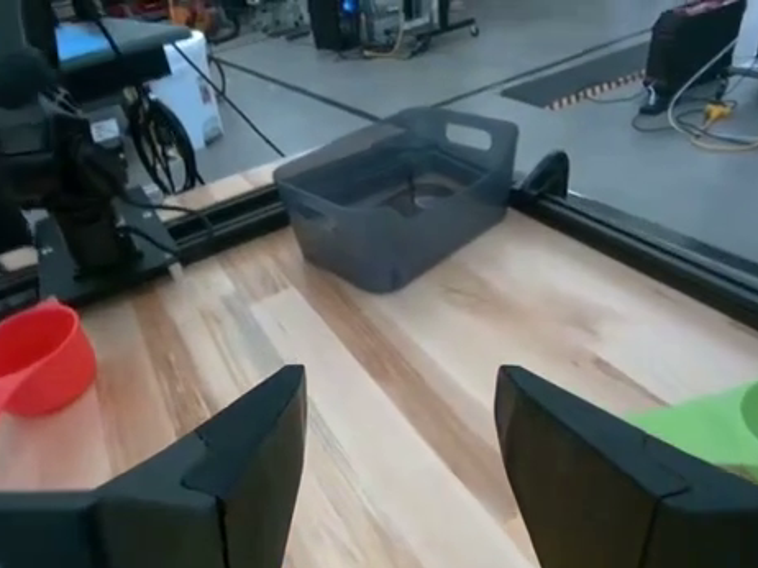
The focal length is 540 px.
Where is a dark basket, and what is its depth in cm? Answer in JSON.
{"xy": [394, 196], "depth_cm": 58.9}
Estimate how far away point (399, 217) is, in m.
0.408
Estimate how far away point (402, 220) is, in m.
0.411
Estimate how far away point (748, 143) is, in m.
2.621
